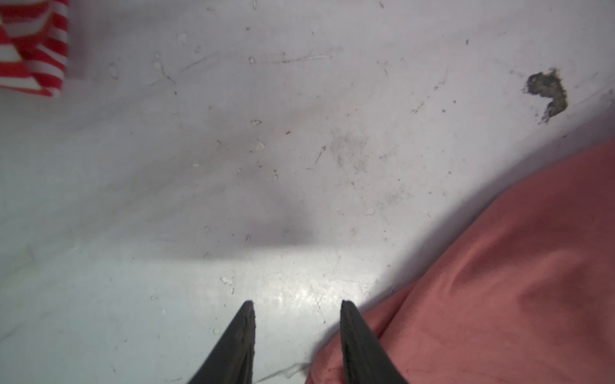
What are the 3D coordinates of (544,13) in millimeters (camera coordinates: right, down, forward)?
(127, -89, 120)

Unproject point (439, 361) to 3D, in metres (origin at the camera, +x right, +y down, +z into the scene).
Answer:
(0.079, 0.096, 0.135)

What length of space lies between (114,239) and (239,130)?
0.080m

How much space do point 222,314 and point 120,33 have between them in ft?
0.447

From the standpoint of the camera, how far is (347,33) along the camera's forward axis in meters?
0.106

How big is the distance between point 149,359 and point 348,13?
200mm

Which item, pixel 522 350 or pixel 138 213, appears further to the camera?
pixel 522 350

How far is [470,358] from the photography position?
0.138 metres

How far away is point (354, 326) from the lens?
7.8 centimetres

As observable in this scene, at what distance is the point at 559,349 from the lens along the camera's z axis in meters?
0.136

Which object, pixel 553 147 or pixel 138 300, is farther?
pixel 553 147

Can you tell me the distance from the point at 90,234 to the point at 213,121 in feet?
0.261

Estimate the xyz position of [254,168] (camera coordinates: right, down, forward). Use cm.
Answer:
(-2.7, -1.1, 11.1)

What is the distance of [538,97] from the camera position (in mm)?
128

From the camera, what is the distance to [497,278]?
0.122 m

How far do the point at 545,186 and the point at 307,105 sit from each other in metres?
0.134

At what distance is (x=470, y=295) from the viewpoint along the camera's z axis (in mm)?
125

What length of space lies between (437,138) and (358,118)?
47 mm

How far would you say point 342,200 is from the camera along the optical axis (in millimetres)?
121

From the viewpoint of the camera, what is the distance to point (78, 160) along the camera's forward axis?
98 mm

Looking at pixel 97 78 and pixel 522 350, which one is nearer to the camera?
pixel 97 78
